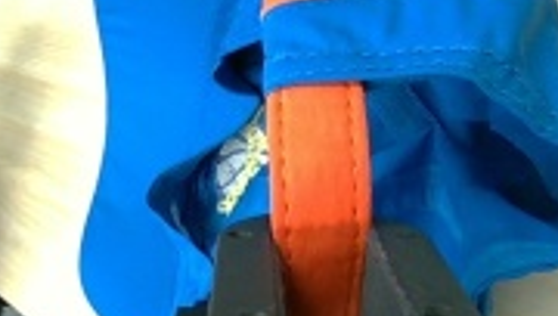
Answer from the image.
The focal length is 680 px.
* **pixel (354, 57) or pixel (540, 243) farther away:** pixel (540, 243)
* **pixel (44, 308) z-depth:** 37.0 cm
* **camera-to-pixel (348, 199) distance:** 10.3 cm
* **camera depth of pixel (75, 44):** 37.5 cm
* **pixel (305, 255) depth estimate:** 10.5 cm
* **measured depth of pixel (283, 181):** 10.3 cm
* **3D distance between pixel (44, 308) and pixel (348, 199):** 31.2 cm
